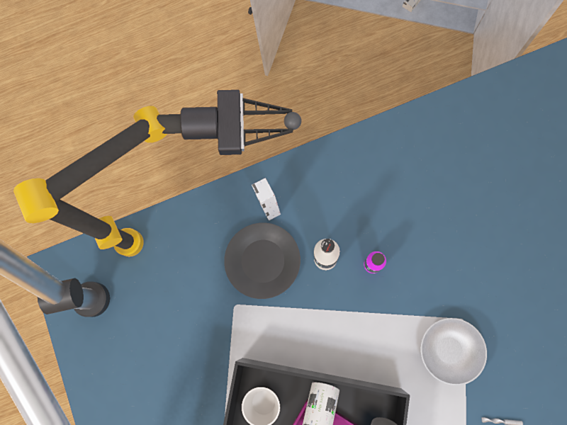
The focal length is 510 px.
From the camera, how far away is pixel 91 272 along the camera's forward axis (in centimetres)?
136.4

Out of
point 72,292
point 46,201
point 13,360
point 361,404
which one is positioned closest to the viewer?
point 13,360

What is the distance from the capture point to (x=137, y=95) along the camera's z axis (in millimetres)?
2345

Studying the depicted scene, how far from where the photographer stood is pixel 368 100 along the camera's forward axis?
2.27 metres

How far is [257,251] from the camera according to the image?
4.413 feet

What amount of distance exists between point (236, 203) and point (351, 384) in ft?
1.80

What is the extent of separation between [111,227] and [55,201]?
0.28m

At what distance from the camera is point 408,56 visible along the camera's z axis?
90.76 inches

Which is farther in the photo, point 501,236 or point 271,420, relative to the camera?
point 501,236

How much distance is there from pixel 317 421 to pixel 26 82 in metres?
2.09

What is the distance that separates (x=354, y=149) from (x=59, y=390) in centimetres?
158.4

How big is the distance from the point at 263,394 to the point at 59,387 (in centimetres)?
122.2

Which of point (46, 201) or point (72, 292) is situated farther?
point (72, 292)

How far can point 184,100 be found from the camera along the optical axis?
2326mm

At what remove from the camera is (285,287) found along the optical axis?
130.4 cm

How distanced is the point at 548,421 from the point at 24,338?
194.8cm

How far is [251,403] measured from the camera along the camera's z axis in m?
1.25

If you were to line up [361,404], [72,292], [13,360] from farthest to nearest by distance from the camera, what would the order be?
[361,404] > [72,292] > [13,360]

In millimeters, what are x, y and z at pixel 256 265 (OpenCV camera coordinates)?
(-70, 140, 1337)

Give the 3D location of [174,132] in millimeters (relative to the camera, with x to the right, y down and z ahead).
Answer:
(-240, -176, 1127)

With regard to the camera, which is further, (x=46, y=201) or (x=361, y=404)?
(x=361, y=404)

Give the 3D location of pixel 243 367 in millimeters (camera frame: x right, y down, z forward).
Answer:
(-101, 390, 1285)

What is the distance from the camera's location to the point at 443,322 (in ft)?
4.11
